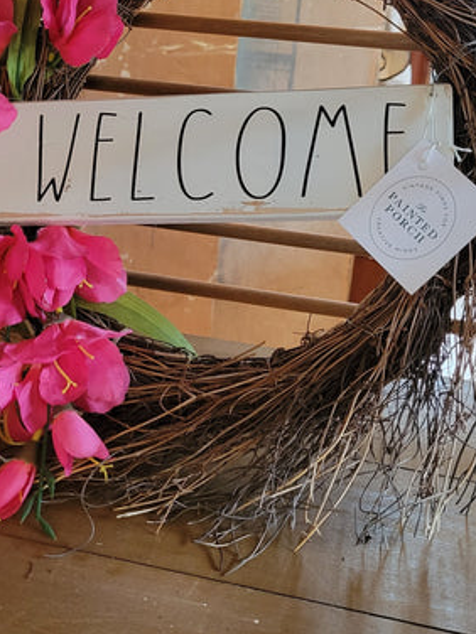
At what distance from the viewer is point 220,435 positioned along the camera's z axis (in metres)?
0.75

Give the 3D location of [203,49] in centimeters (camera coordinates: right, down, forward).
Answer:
(-7, -55, 176)

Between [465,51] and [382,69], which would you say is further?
[382,69]

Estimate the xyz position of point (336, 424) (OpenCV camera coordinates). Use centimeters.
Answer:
(8, 9, 72)

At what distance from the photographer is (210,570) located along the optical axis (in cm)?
73

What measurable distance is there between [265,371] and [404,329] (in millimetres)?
126

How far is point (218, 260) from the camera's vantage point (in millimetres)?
1930

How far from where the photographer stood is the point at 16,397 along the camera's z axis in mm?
698

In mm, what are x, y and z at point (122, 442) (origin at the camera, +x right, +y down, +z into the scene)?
(-103, 111, 791)

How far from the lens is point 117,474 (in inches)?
31.3

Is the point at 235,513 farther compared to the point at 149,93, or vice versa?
the point at 149,93

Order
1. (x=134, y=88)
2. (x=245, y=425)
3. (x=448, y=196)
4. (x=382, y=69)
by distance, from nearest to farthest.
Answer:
(x=448, y=196) < (x=245, y=425) < (x=134, y=88) < (x=382, y=69)

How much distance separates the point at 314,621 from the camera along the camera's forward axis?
68cm

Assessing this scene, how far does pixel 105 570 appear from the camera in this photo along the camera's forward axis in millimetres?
725

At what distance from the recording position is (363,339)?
2.32 feet

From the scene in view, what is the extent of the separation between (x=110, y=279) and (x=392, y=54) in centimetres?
132

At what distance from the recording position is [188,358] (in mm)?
784

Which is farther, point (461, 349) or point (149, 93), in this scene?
point (149, 93)

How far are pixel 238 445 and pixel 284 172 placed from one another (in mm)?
238

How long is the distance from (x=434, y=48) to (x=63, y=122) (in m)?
0.30

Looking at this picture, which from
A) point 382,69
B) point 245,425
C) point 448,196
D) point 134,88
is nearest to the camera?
point 448,196

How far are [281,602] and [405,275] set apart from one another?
27cm

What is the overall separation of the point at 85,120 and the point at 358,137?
0.22 m
